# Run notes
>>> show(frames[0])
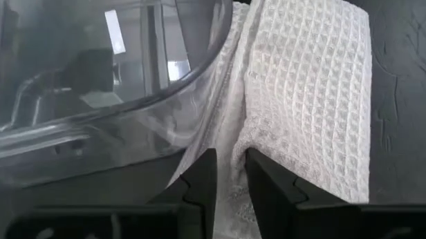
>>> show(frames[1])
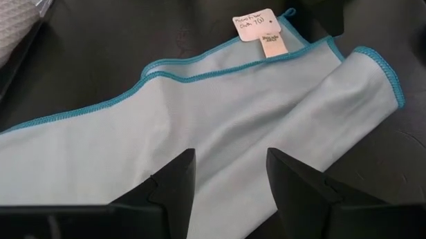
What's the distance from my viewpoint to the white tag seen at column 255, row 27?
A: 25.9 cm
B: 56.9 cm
A: 25.9 cm

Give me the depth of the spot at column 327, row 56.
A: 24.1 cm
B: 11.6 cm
A: 24.1 cm

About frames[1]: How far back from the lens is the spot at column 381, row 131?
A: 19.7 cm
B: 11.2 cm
A: 19.7 cm

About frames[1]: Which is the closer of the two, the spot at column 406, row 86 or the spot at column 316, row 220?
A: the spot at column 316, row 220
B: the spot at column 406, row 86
A: the spot at column 316, row 220

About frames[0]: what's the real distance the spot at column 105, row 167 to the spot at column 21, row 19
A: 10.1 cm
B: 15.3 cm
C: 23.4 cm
B: 15.3 cm

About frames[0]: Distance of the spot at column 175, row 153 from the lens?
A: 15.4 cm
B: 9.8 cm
A: 15.4 cm

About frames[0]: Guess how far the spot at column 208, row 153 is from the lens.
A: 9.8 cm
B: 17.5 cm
A: 9.8 cm

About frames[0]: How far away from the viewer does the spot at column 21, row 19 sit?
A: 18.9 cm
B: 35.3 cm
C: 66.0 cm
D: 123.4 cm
A: 18.9 cm

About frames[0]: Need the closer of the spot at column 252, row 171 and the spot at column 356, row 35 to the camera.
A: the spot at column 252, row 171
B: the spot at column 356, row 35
A: the spot at column 252, row 171

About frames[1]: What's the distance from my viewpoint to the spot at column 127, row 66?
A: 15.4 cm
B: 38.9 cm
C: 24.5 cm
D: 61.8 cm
C: 24.5 cm

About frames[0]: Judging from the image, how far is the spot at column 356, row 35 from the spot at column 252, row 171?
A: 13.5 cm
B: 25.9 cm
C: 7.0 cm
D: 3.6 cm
A: 13.5 cm

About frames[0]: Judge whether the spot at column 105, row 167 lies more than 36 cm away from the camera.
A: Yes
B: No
B: No

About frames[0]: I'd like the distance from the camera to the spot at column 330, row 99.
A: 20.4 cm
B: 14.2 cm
B: 14.2 cm

